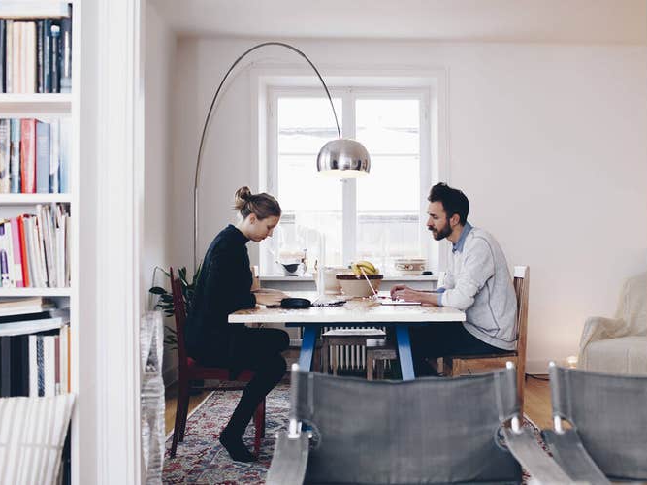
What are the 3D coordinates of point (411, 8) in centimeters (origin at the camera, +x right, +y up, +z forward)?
(62, 165, 417)

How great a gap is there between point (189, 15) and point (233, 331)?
8.67 ft

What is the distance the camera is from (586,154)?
4.87 meters

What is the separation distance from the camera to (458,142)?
484 cm

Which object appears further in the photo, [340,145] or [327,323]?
[340,145]

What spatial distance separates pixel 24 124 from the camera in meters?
1.83

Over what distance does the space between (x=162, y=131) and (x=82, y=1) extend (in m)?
2.75

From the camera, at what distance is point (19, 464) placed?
165 centimetres

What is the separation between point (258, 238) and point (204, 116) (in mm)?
2128

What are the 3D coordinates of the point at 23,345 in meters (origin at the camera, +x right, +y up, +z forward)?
(-0.91, -0.31, 1.83)

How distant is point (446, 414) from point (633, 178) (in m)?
4.47

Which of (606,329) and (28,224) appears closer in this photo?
(28,224)

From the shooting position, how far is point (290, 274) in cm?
479

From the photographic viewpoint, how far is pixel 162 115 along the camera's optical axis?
4445 mm

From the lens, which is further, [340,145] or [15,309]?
[340,145]

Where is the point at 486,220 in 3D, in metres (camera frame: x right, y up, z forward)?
(1.33, 0.18, 4.83)

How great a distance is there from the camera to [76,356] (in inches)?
69.3

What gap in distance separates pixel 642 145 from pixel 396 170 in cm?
204

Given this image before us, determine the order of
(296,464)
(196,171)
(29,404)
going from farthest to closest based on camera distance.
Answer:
1. (196,171)
2. (29,404)
3. (296,464)

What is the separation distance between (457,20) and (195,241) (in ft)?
8.55

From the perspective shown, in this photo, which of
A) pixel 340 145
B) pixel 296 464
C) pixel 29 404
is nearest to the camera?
pixel 296 464

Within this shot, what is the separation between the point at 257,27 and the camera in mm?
4565

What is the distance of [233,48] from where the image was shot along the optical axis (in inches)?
190
